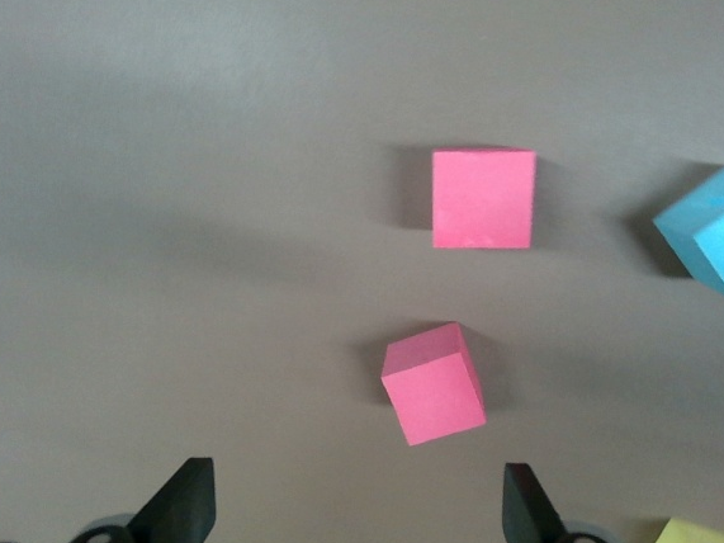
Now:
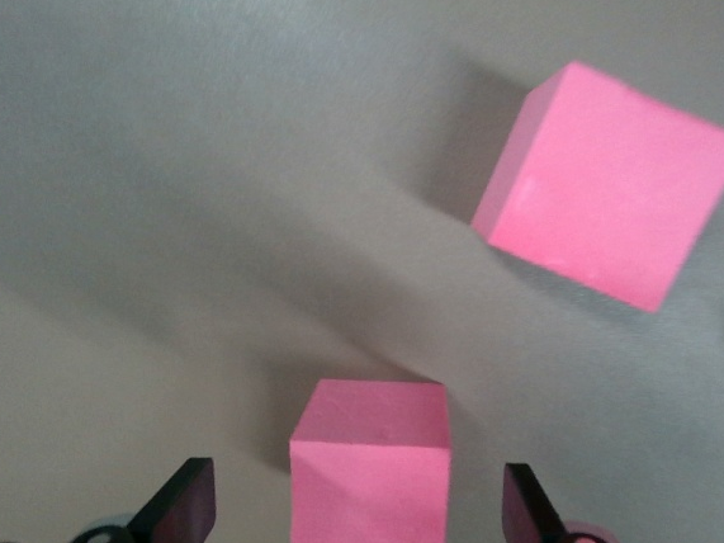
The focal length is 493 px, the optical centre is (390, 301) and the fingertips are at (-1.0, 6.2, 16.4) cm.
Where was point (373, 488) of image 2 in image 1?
[431, 386]
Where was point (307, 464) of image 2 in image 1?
[393, 386]
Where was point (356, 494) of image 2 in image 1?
[424, 392]
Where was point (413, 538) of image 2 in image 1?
[462, 404]
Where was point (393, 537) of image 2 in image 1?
[451, 407]
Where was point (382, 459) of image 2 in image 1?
[429, 370]
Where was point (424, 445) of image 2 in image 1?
[448, 355]
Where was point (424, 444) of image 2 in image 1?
[447, 354]
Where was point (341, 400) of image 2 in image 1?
[402, 350]
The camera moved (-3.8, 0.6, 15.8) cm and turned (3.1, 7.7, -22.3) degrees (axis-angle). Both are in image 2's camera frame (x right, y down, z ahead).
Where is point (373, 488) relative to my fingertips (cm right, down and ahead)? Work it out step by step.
In image 1: (431, 386)
Lens distortion: small
Without the rotation = (431, 386) rotated by (-3.1, -7.7, 22.3) degrees = (325, 410)
Shift in y = 410 − 488 = -78 px
Pixels from centre = 410 − 301 = 109 px
Depth = (focal length × move down − pixels from centre × move ahead) ÷ shift = (493 × 0.6 − 109 × 15.8) ÷ (-78) = (295.8 − 1722.2) ÷ (-78) = -1426.4 ÷ (-78) = 18.3 cm
Right of the camera = (x − centre x) × depth ÷ focal length = (373 − 390) × 18.3 ÷ 493 = -0.6 cm
Down from the camera = (y − centre y) × depth ÷ focal length = (488 − 301) × 18.3 ÷ 493 = 6.9 cm
From the fingertips = (right, down, depth) − fingertips = (-0.6, 6.9, 18.3) − (-1.0, 6.2, 16.4) = (0.4, 0.7, 1.9) cm
Between the fingers? no
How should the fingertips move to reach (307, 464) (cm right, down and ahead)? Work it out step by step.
In image 1: (393, 386)
Lens distortion: small
Without the rotation = (393, 386) rotated by (-3.1, -7.7, 22.3) degrees = (289, 396)
Shift in y = 396 − 464 = -68 px
Pixels from centre = 396 − 301 = 95 px
Depth = (focal length × move down − pixels from centre × move ahead) ÷ shift = (493 × 0.6 − 95 × 15.8) ÷ (-68) = (295.8 − 1501) ÷ (-68) = -1205.2 ÷ (-68) = 17.7 cm
Right of the camera = (x − centre x) × depth ÷ focal length = (307 − 390) × 17.7 ÷ 493 = -3.0 cm
Down from the camera = (y − centre y) × depth ÷ focal length = (464 − 301) × 17.7 ÷ 493 = 5.9 cm
From the fingertips = (right, down, depth) − fingertips = (-3.0, 5.9, 17.7) − (-1.0, 6.2, 16.4) = (-2.0, -0.3, 1.3) cm
Between the fingers? maybe
